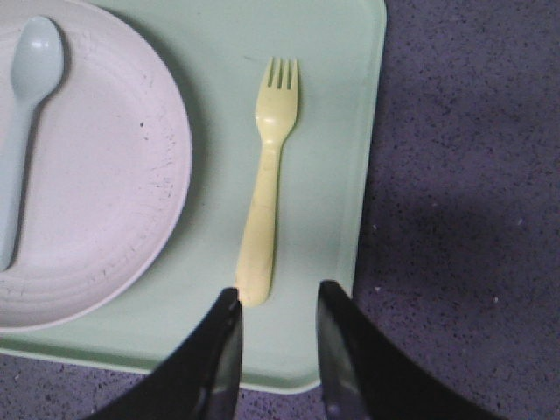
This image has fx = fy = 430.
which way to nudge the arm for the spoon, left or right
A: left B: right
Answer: A
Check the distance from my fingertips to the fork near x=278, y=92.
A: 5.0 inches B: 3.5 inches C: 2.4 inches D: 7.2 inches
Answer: D
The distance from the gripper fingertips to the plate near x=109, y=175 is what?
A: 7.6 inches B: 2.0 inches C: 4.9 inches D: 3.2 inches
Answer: A
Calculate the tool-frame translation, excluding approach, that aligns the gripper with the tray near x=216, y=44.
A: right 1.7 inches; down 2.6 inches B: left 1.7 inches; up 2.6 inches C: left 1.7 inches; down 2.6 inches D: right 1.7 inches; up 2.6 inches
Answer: B
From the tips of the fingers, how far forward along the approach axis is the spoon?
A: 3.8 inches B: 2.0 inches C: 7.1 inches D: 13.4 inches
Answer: C
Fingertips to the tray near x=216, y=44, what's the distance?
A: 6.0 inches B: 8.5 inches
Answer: B
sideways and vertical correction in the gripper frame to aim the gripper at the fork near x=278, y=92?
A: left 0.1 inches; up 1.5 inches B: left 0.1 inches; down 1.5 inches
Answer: A
